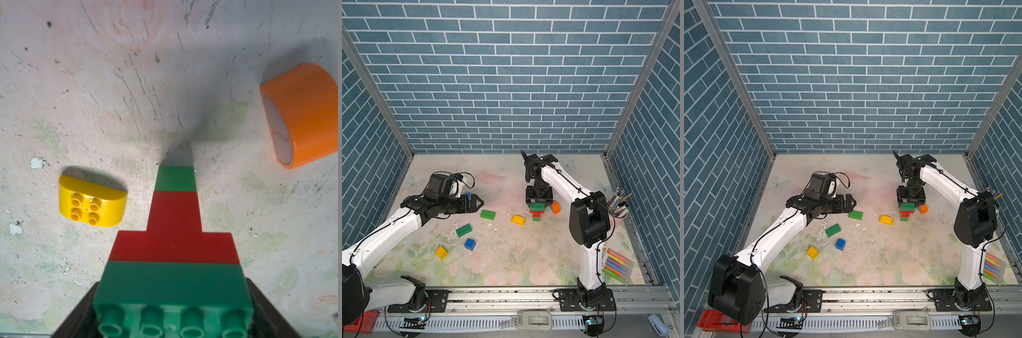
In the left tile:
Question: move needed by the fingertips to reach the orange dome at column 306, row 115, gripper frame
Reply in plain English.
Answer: Roughly 8.4 cm right, 6.6 cm up and 6.0 cm forward.

